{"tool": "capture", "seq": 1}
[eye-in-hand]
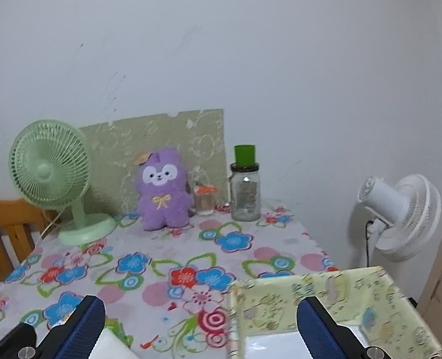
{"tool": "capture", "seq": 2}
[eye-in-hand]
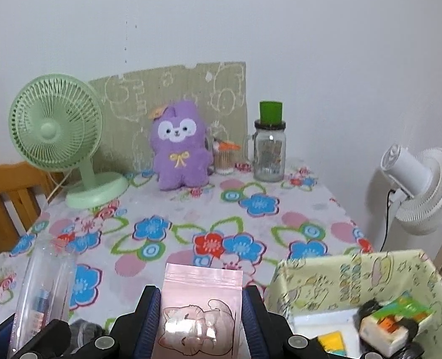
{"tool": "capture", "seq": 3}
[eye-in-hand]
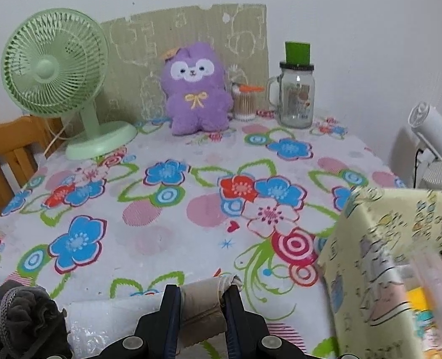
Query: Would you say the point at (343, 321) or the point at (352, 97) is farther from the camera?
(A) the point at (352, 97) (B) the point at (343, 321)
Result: (A) the point at (352, 97)
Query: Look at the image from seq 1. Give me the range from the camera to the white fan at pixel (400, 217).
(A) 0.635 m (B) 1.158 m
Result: (A) 0.635 m
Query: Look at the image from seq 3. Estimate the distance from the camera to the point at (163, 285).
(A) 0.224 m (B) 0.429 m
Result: (A) 0.224 m
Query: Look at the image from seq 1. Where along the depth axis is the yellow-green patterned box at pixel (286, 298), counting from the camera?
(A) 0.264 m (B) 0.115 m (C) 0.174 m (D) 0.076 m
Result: (A) 0.264 m
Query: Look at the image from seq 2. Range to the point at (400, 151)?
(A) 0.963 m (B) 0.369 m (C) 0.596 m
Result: (C) 0.596 m
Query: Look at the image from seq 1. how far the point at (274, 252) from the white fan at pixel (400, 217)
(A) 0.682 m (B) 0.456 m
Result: (B) 0.456 m
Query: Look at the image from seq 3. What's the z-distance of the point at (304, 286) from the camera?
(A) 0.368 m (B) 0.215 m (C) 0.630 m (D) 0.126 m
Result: (B) 0.215 m
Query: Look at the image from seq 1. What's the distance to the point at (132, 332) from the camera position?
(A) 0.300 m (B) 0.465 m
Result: (A) 0.300 m
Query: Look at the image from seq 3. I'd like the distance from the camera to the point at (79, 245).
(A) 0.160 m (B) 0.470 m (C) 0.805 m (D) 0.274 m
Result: (D) 0.274 m
